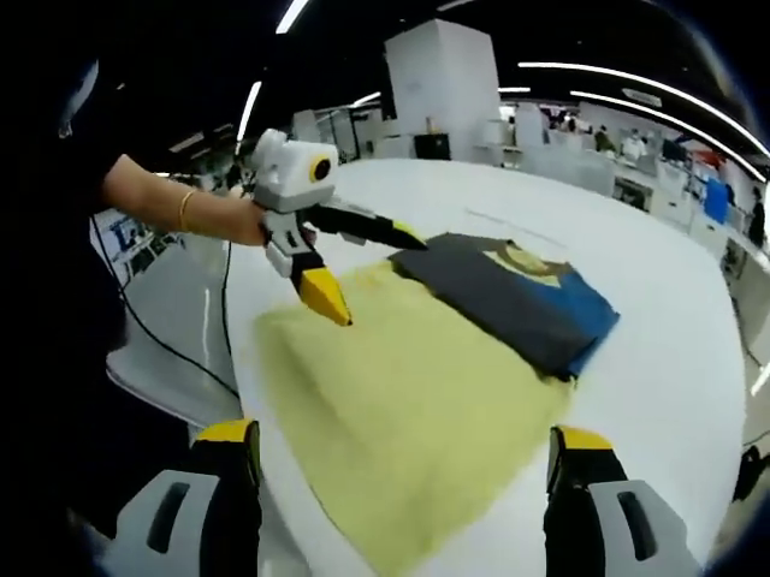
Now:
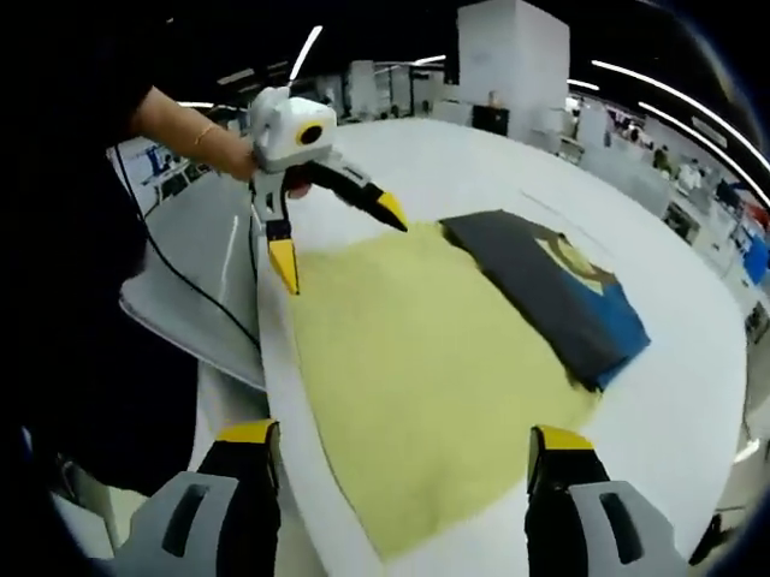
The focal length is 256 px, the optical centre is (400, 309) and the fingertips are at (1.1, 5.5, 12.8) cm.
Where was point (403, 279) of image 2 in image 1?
[361, 319]
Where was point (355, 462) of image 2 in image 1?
[340, 489]
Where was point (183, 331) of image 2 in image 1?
[170, 397]
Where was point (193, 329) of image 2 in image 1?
[180, 396]
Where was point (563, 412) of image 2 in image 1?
[538, 408]
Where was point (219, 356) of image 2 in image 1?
[207, 418]
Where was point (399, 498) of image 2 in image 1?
[390, 518]
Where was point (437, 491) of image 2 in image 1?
[428, 505]
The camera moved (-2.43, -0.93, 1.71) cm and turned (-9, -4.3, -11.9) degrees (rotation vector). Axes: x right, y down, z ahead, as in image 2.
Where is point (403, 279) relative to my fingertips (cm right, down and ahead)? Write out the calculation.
In image 1: (361, 319)
Lens distortion: small
With the camera's turn undone = (361, 319) rotated by (9, 4.3, 11.9) degrees = (383, 273)
Shift in x = 383 - 403 = -20 px
Pixels from centre = 383 - 400 = -17 px
Depth = (focal length * move right - pixels from centre * move ahead) / shift = (256 * (-2.43) - (-17) * 1.71) / (-20) = (-622.08 - (-29.07)) / (-20) = -593.01 / (-20) = 29.7 cm
Right of the camera = (x - centre x) * depth / focal length = (403 - 400) * 29.7 / 256 = 0.3 cm
Down from the camera = (y - centre y) * depth / focal length = (279 - 309) * 29.7 / 256 = -3.5 cm
From the fingertips = (right, down, depth) - fingertips = (0.3, -3.5, 29.7) - (1.1, 5.5, 12.8) = (-0.8, -9.0, 16.9) cm
Would the fingertips close on that exact spot? no
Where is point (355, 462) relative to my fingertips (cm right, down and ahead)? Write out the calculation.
In image 1: (340, 489)
Lens distortion: too large to triangulate
Depth: about 16.9 cm
Right of the camera: about -3.4 cm
Down from the camera: about 11.7 cm
From the fingertips = (right, down, depth) - fingertips = (-3.4, 11.7, 16.9) - (1.1, 5.5, 12.8) = (-4.5, 6.2, 4.1) cm
Would the fingertips close on that exact spot? no
